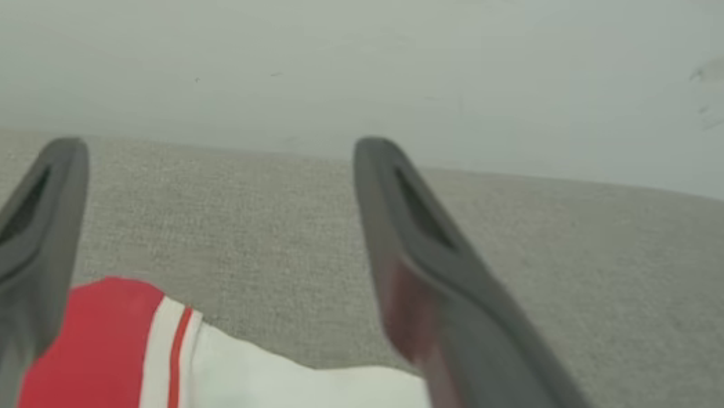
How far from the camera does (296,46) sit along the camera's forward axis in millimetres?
582

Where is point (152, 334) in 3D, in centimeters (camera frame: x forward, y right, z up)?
(25.6, -8.0, -5.0)

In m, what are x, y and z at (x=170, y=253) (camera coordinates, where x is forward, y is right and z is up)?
(0.316, -0.091, -0.024)

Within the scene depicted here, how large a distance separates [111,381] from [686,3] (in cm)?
54.7

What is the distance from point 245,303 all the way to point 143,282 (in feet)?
0.150

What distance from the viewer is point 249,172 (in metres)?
0.407

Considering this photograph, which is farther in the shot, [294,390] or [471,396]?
[294,390]

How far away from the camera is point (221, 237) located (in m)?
0.337

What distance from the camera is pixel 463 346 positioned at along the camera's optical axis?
0.078m

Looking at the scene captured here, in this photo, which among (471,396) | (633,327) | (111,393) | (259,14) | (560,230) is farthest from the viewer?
(259,14)

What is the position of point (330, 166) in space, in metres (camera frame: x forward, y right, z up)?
(0.439, -0.020, 0.024)

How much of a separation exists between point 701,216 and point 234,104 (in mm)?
362

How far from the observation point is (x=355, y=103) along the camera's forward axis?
0.615 metres

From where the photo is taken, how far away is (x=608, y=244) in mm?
405

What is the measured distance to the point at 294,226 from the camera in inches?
14.04

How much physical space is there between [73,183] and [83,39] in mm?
528

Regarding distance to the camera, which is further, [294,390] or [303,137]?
[303,137]

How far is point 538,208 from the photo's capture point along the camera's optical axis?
426 mm

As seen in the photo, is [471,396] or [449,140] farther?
[449,140]

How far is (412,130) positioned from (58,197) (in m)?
0.554

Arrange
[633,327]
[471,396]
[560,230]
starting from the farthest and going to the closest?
1. [560,230]
2. [633,327]
3. [471,396]

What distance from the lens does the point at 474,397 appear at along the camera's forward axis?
0.243 feet

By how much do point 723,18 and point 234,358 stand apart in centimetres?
52.5
